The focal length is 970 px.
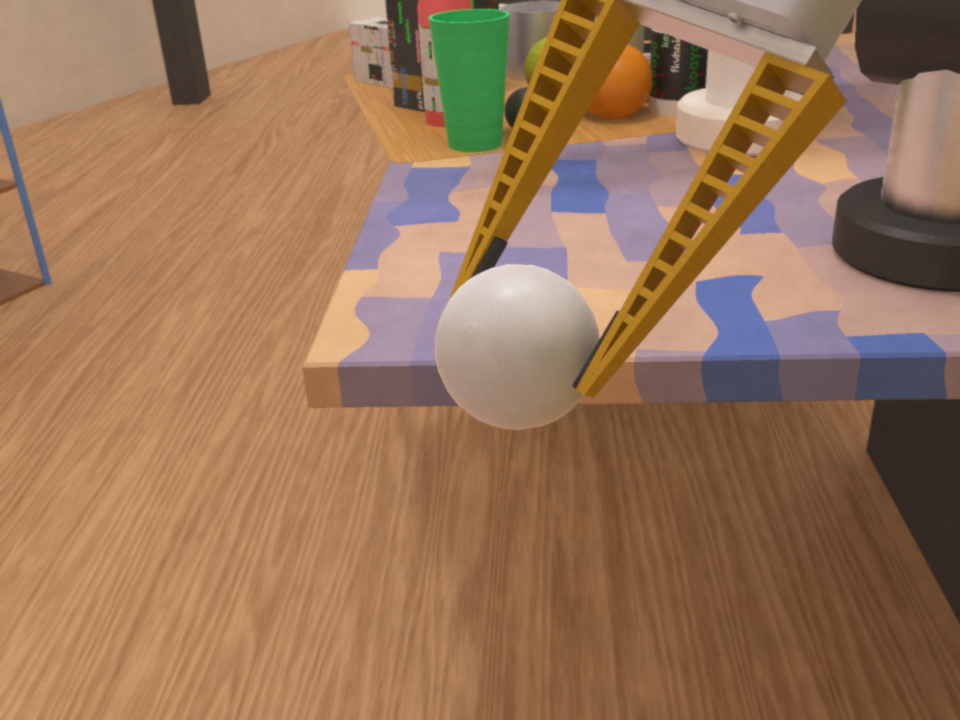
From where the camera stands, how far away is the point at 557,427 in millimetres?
1707

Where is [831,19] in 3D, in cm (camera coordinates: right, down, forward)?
(10.6, -10.2, 29.2)

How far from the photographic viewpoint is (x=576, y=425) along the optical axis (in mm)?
1710

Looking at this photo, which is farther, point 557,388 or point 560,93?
point 560,93

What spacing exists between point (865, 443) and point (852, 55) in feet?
2.33

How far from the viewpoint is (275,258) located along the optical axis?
246.0cm

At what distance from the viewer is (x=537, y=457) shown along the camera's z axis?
1628 millimetres

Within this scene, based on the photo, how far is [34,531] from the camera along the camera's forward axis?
1.51 meters

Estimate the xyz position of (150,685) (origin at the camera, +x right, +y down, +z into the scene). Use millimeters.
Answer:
(-415, 410, 1222)

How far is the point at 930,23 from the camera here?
53.7cm

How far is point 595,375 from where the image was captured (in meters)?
0.31

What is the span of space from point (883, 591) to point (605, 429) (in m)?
0.54

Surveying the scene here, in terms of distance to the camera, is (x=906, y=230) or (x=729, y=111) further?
(x=729, y=111)

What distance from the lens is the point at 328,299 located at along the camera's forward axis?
2226 millimetres

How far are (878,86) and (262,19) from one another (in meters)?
4.31

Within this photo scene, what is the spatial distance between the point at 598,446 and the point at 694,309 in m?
1.09

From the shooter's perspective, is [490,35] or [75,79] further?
[75,79]

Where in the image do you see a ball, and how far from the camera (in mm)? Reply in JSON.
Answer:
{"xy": [515, 346], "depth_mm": 306}
